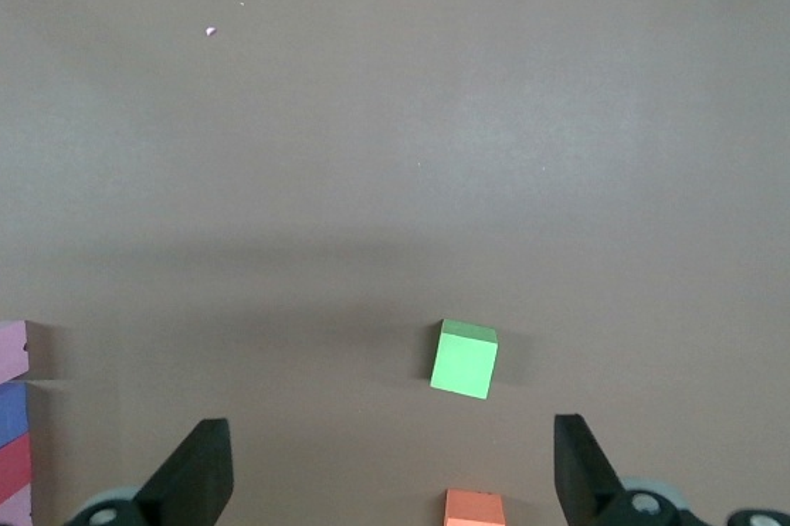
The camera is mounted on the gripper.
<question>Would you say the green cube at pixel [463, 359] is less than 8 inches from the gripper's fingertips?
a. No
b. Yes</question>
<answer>a. No</answer>
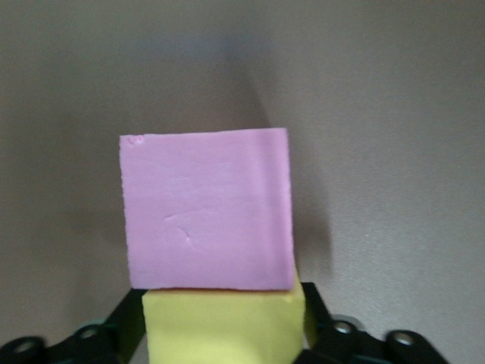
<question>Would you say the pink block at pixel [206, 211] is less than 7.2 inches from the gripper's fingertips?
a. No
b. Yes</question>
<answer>b. Yes</answer>
